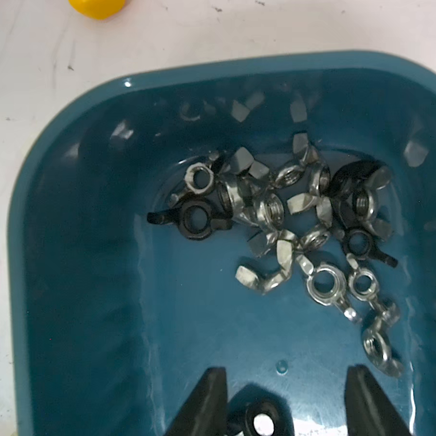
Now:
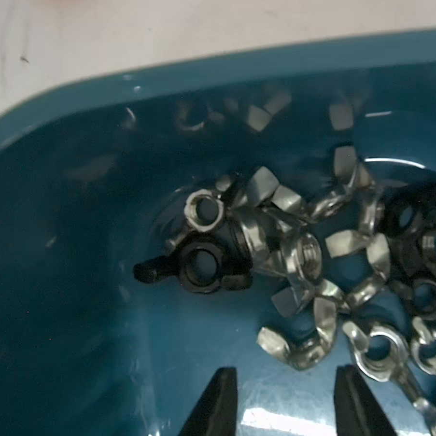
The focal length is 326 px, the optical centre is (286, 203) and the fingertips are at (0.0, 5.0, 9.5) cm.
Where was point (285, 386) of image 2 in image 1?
[255, 310]
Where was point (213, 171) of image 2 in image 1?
[206, 149]
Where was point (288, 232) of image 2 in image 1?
[258, 191]
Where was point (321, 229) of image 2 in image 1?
[284, 193]
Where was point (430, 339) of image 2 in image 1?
[362, 274]
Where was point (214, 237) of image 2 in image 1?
[205, 198]
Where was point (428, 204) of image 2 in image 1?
[358, 175]
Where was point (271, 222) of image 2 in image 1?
[247, 186]
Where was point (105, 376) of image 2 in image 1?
[121, 298]
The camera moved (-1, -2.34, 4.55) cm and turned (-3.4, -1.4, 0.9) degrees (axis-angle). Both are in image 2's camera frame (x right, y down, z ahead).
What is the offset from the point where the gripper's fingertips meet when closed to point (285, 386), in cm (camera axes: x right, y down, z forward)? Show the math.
Match in image 1: (255, 310)
Lens distortion: small
With the camera's turn undone = (255, 310) rotated by (3.4, 1.4, -0.9) degrees = (265, 289)
Parallax in y = 289 - 386 = -97 px
Pixels from centre = 289 - 203 = 86 px
Depth = (focal length * move down - pixels from centre * move ahead) / parallax = (326 * (-2.34) - 86 * 4.55) / (-97) = (-762.84 - 391.3) / (-97) = -1154.14 / (-97) = 11.9 cm
Right of the camera ≈ -0.1 cm
Down from the camera ≈ 6.3 cm
Offset = (right, down, depth) - fingertips = (-0.1, 6.3, 11.9) - (0.0, 5.0, 9.5) = (-0.1, 1.3, 2.4) cm
Is that point where the fingertips would close? no
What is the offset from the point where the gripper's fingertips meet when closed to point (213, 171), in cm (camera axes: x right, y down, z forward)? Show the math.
Match in image 1: (206, 149)
Lens distortion: small, but non-square pixels can throw off triangulation
Depth by eye ≈ 11.7 cm
Right of the camera = (x - centre x) * depth / focal length = (213 - 286) * 11.7 / 326 = -2.6 cm
Down from the camera = (y - centre y) * depth / focal length = (171 - 203) * 11.7 / 326 = -1.1 cm
Offset = (right, down, depth) - fingertips = (-2.6, -1.1, 11.7) - (0.0, 5.0, 9.5) = (-2.6, -6.1, 2.2) cm
Is that point where the fingertips would close? no
